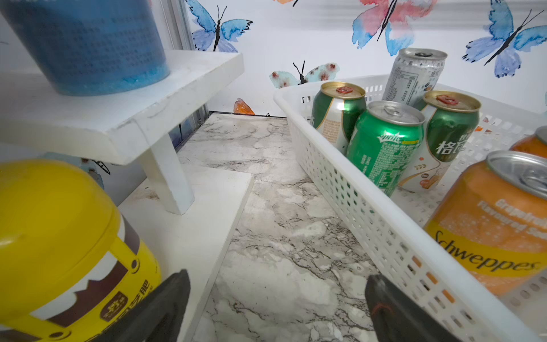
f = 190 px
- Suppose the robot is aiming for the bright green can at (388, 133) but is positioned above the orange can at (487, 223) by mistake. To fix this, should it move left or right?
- left
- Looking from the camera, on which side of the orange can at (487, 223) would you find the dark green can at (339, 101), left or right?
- left
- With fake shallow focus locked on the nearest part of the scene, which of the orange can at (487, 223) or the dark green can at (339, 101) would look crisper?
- the orange can
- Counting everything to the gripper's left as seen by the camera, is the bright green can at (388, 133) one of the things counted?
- no
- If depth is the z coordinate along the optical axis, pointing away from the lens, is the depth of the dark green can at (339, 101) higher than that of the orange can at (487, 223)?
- yes
